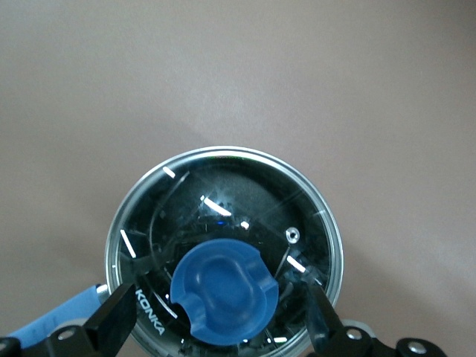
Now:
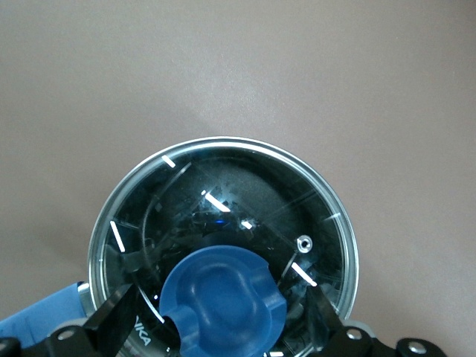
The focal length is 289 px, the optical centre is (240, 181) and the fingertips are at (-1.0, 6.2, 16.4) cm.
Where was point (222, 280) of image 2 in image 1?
[222, 269]
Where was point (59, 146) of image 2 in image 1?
[68, 165]
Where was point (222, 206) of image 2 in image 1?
[219, 208]
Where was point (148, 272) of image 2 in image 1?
[157, 274]
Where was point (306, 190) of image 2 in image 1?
[294, 189]
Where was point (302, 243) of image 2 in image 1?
[290, 234]
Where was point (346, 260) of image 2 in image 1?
[332, 249]
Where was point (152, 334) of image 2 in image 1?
[167, 327]
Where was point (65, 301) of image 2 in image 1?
[86, 302]
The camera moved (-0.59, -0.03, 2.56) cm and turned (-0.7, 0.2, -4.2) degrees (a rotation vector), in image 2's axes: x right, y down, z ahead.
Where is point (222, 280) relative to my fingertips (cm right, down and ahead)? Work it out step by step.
Match in image 1: (222, 269)
Lens distortion: small
Corrected for the turn = (222, 269) rotated by (0.7, -0.2, 4.2) degrees = (215, 264)
Shift in y = 264 - 280 = -16 px
Pixels from centre = 264 - 181 = 83 px
Depth = (focal length × move down - pixels from centre × move ahead) / shift = (289 × (-0.03) - 83 × 2.56) / (-16) = (-8.67 - 212.48) / (-16) = -221.15 / (-16) = 13.8 cm
Right of the camera = (x - centre x) × depth / focal length = (222 - 240) × 13.8 / 289 = -0.9 cm
Down from the camera = (y - centre y) × depth / focal length = (280 - 181) × 13.8 / 289 = 4.7 cm
Offset = (right, down, depth) - fingertips = (-0.9, 4.7, 13.8) - (-1.0, 6.2, 16.4) = (0.1, -1.5, -2.6) cm
Between the fingers? maybe
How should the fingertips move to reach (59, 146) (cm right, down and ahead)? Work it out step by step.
Match in image 1: (68, 165)
Lens distortion: small
Corrected for the turn = (68, 165) rotated by (0.7, -0.2, 4.2) degrees = (68, 149)
Shift in x = 68 - 59 = 9 px, too small to triangulate
Depth by eye ≈ 25.7 cm
Right of the camera ≈ -16.3 cm
Down from the camera ≈ -3.2 cm
Offset = (right, down, depth) - fingertips = (-16.3, -3.2, 25.7) - (-1.0, 6.2, 16.4) = (-15.3, -9.4, 9.3) cm
Between the fingers? no
